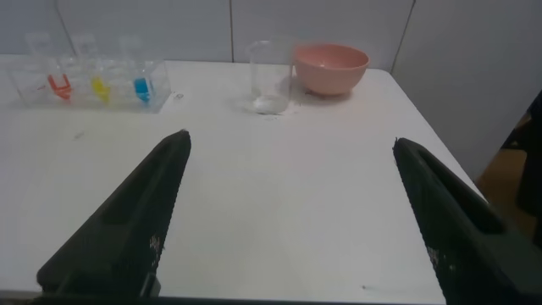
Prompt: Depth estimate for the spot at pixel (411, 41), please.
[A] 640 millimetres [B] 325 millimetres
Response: A

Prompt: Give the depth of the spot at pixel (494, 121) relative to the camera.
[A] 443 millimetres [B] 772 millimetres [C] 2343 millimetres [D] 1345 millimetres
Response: B

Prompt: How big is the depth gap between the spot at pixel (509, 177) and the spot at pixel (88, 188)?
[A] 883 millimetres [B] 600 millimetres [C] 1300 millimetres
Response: A

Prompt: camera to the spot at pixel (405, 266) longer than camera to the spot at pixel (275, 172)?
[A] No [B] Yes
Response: A

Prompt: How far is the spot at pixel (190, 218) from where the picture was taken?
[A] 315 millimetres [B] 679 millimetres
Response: A

